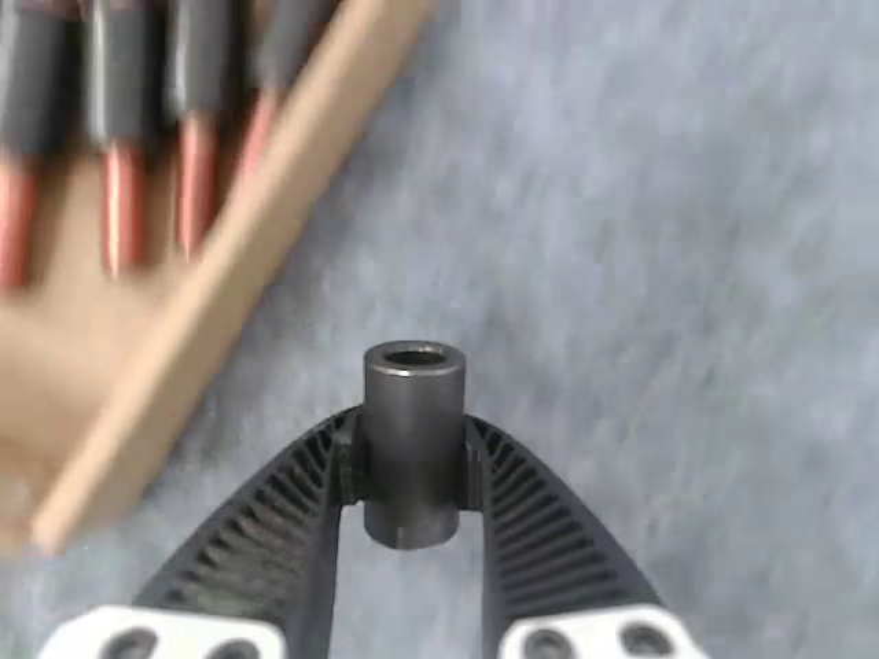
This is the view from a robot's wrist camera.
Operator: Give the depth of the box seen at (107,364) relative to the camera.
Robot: Around 5.8 inches
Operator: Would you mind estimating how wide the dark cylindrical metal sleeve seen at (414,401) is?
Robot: Around 0.7 inches
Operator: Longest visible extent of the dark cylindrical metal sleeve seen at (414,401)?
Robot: Around 1.5 inches
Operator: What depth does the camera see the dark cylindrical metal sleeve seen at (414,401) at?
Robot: Around 4.3 inches
